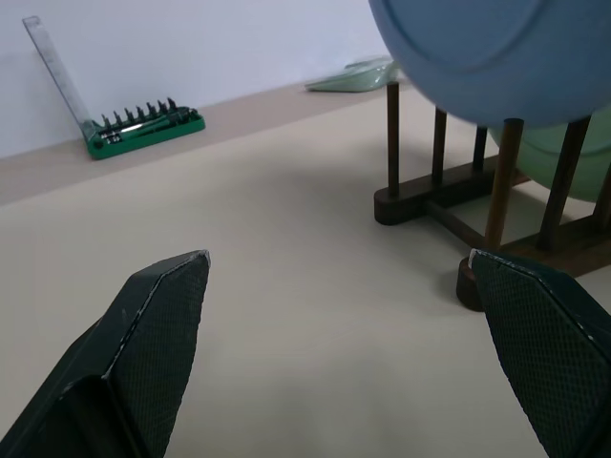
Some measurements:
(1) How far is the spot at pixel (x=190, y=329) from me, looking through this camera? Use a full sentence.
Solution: Measured from the camera, the spot at pixel (x=190, y=329) is 8.6cm away.
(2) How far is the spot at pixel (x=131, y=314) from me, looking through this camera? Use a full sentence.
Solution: Measured from the camera, the spot at pixel (x=131, y=314) is 6.5cm away.
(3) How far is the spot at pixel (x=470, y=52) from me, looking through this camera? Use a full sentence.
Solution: Measured from the camera, the spot at pixel (x=470, y=52) is 15.8cm away.
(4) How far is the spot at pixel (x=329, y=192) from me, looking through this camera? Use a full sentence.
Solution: Measured from the camera, the spot at pixel (x=329, y=192) is 30.9cm away.
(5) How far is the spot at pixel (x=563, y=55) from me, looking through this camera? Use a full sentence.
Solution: Measured from the camera, the spot at pixel (x=563, y=55) is 12.8cm away.
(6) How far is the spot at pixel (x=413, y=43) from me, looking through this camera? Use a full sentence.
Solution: Measured from the camera, the spot at pixel (x=413, y=43) is 18.6cm away.
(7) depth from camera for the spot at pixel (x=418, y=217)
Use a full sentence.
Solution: The depth at the spot at pixel (x=418, y=217) is 26.3cm.
